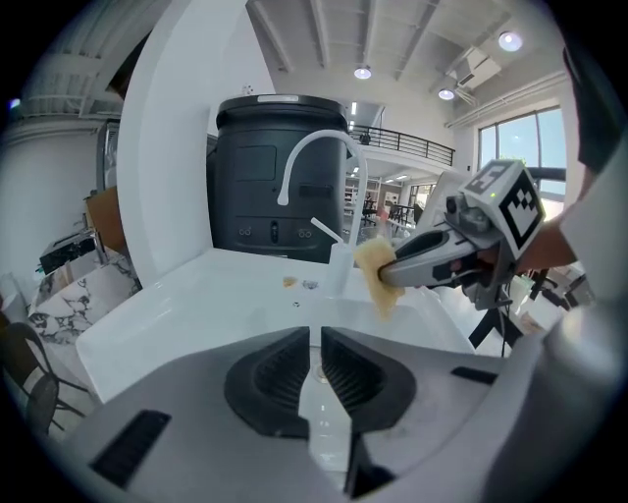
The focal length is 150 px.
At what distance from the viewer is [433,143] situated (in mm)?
3825

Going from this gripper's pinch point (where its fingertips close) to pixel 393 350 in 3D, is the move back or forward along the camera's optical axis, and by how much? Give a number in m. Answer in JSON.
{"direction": "back", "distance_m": 0.048}

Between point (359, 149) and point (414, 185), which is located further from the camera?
point (414, 185)

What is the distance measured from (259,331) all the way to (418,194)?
6.96m

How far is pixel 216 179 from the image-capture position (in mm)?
486

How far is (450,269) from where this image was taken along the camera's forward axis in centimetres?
11.1

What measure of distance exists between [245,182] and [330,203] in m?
0.33

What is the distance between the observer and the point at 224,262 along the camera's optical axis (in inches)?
16.77

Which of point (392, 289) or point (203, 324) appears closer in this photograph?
point (392, 289)

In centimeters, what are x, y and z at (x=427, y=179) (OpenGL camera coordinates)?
(454.4, 294.7, -476.9)

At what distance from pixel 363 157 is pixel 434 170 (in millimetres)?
6429

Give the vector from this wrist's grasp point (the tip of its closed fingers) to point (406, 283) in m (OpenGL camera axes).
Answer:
(0.090, 0.019, -0.032)

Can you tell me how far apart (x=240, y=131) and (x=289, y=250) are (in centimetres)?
49.7

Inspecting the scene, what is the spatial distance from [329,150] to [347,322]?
56.8 centimetres

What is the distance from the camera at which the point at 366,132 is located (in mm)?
4360

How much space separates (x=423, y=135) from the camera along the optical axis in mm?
3835

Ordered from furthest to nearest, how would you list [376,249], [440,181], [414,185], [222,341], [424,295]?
[414,185] > [440,181] > [424,295] > [222,341] > [376,249]

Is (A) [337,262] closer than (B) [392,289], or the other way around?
(B) [392,289]

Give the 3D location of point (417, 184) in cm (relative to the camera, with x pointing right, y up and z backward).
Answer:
(430.3, 285.1, -515.2)

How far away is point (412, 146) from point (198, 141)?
6.47 meters

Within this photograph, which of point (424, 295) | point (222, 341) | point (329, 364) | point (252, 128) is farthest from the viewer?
point (252, 128)

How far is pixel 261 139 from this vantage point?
0.43 m

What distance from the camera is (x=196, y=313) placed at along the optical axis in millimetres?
285

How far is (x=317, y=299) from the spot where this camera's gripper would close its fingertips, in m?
0.24

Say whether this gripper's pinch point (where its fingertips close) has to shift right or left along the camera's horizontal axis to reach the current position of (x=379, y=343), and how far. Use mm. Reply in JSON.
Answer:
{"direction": "right", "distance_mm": 29}

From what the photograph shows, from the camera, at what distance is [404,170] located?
4838mm

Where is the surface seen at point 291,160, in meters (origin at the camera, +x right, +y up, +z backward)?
(-0.058, 0.227, -0.329)
